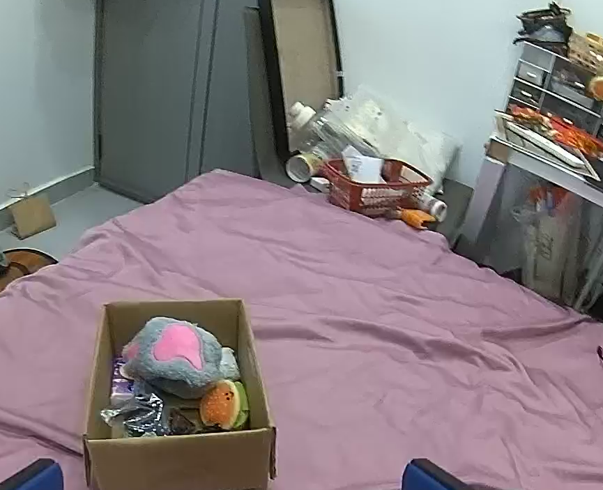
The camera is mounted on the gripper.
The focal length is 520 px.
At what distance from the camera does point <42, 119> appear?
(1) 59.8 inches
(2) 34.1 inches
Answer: 1
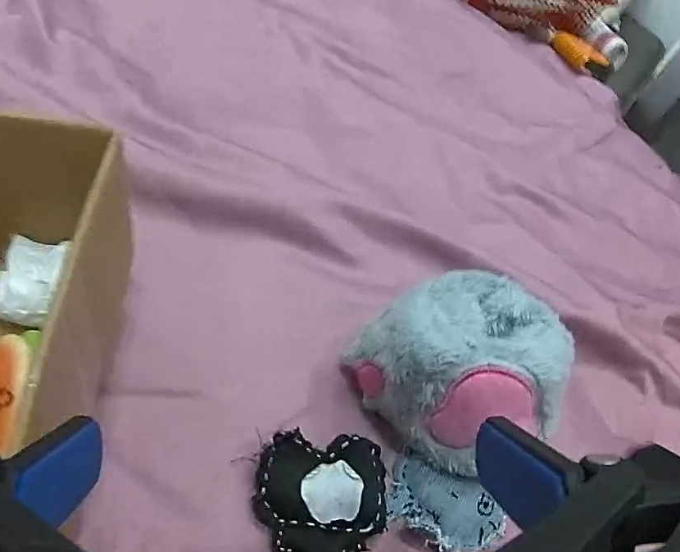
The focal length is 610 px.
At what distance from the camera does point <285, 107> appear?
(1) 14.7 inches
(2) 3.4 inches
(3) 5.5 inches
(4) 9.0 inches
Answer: 1
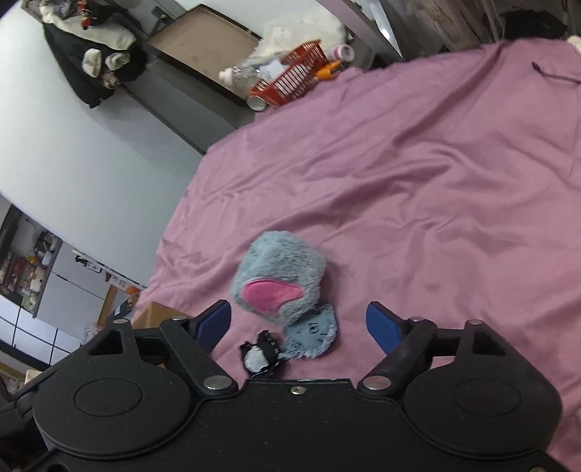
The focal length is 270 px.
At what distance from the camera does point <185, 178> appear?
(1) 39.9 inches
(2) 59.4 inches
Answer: 2
